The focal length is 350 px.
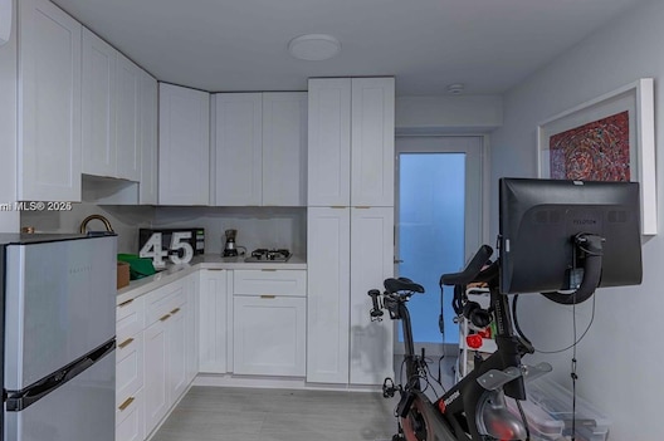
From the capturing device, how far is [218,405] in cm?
252

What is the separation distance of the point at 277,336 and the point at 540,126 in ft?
8.12

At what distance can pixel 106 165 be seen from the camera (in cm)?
203

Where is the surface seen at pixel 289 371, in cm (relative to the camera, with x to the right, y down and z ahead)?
(-34, 118, 276)

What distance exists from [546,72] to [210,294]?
9.73 ft

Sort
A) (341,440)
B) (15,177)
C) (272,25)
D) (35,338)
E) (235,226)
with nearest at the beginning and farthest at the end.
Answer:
(35,338) < (15,177) < (272,25) < (341,440) < (235,226)

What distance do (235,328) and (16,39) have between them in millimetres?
2210

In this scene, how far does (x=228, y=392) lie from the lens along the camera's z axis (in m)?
2.70

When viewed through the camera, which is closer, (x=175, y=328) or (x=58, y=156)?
(x=58, y=156)

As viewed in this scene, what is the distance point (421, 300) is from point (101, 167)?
9.20ft

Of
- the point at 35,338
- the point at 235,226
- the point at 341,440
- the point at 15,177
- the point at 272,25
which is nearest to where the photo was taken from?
the point at 35,338

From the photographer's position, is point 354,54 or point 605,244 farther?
point 354,54

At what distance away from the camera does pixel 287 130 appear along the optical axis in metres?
2.97

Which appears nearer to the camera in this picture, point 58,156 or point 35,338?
point 35,338

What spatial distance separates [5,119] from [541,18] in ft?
8.48

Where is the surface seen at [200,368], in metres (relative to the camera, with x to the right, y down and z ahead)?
(-1.06, 1.18, 2.76)

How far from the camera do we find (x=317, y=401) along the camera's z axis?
262cm

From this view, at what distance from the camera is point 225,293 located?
274cm

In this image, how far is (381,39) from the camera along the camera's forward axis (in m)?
2.04

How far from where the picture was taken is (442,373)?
10.1 ft

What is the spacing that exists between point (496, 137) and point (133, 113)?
3020 millimetres

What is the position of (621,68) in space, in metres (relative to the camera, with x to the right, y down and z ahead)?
(1.48, -0.78, 1.83)

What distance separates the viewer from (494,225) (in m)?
3.19
